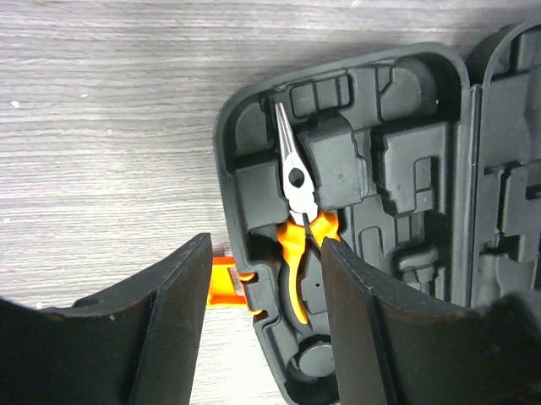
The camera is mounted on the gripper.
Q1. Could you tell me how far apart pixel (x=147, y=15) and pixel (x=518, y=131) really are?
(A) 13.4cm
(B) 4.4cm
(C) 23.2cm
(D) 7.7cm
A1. (C) 23.2cm

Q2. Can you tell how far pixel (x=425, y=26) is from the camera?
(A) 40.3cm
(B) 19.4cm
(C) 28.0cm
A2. (B) 19.4cm

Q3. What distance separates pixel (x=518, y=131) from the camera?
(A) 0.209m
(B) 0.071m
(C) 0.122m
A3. (A) 0.209m

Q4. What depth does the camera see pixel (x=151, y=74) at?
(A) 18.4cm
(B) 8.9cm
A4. (A) 18.4cm

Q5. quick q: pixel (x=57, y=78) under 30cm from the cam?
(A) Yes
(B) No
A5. (A) Yes

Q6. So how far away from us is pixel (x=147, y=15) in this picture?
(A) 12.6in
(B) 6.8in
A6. (B) 6.8in

